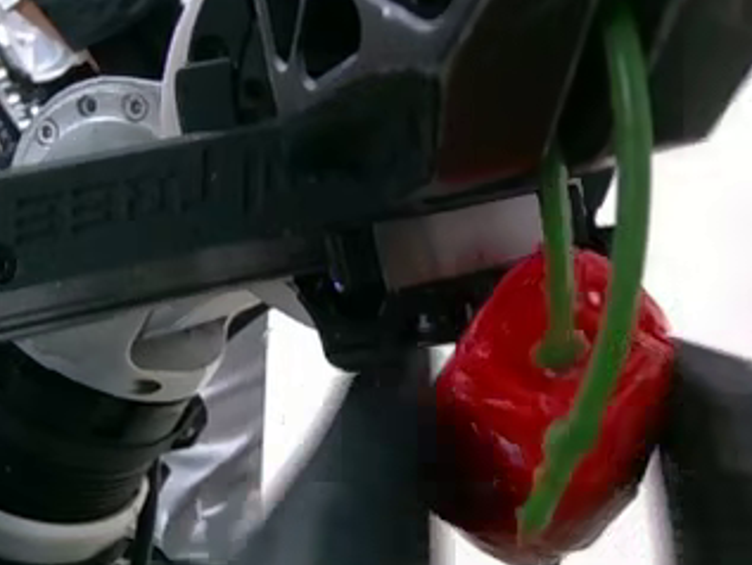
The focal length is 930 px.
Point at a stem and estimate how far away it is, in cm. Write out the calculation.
Pixel: (563, 345)
Endpoints: (559, 369), (566, 175)
Span in pixels = sqrt((566 - 559)^2 + (369 - 175)^2) = 194 px
Real span ≈ 1.7 cm
Distance from the camera = focal length * real span / span in pixels = 930 * 1.7 / 194 = 8.1 cm
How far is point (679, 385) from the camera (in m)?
0.081
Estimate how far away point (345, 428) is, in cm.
7.7
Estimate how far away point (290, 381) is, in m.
0.531
